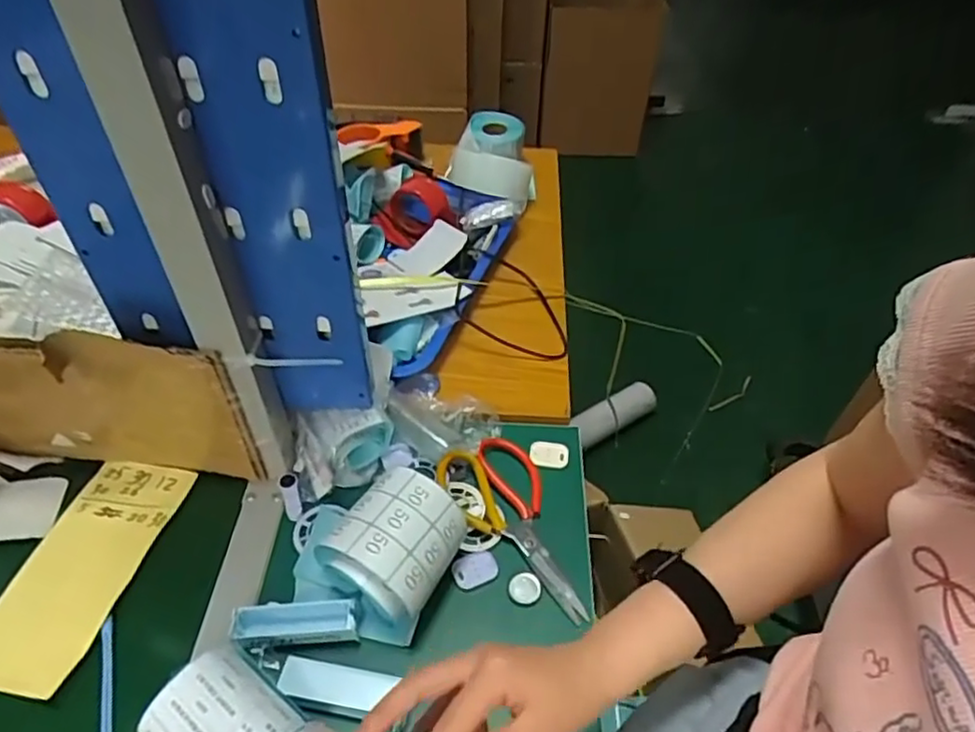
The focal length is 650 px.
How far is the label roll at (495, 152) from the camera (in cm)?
101.4
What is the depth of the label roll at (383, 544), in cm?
56.7
